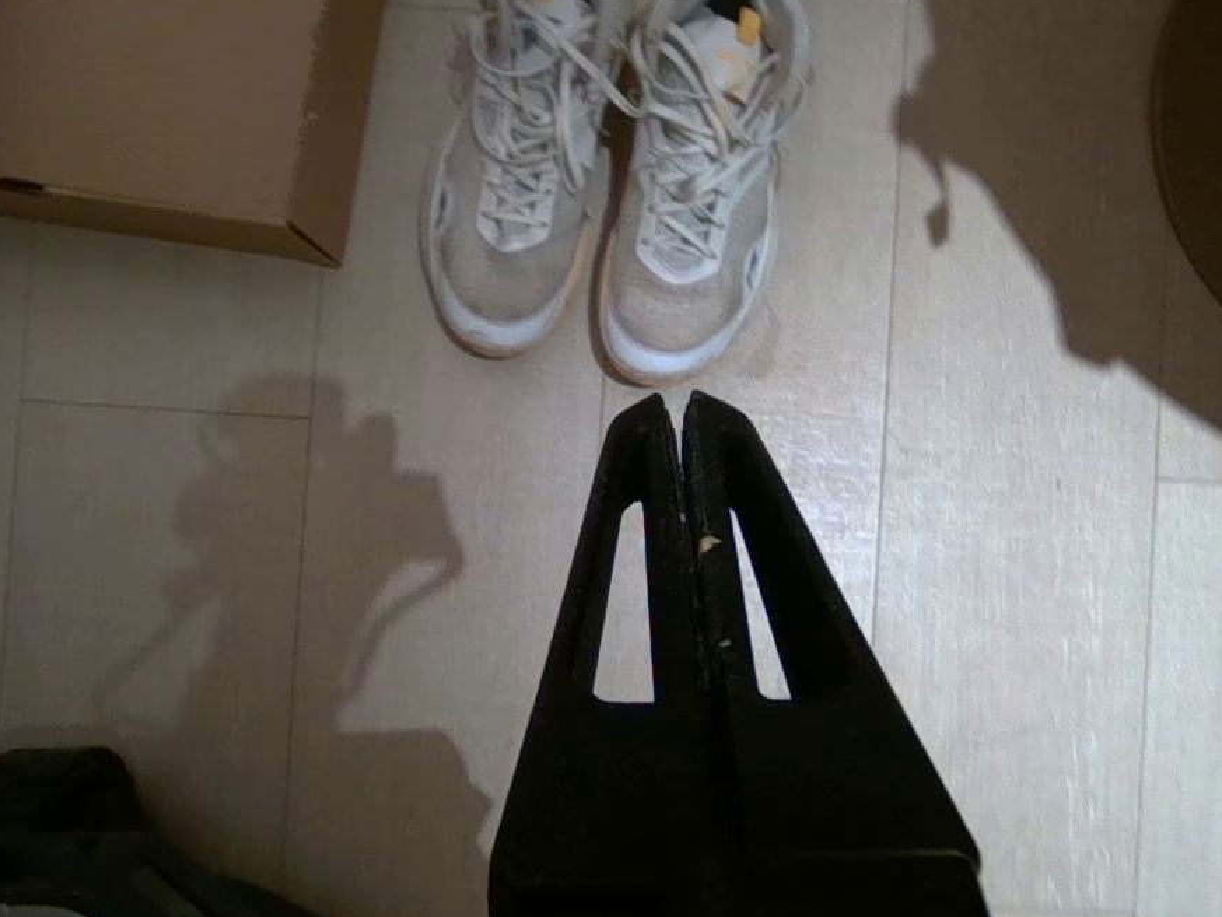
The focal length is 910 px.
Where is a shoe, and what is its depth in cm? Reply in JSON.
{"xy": [720, 42], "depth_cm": 53.9}
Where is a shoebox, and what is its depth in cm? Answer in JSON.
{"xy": [111, 88], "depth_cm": 63.1}
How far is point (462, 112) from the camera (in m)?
0.601
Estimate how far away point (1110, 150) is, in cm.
65.1
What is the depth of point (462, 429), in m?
0.641
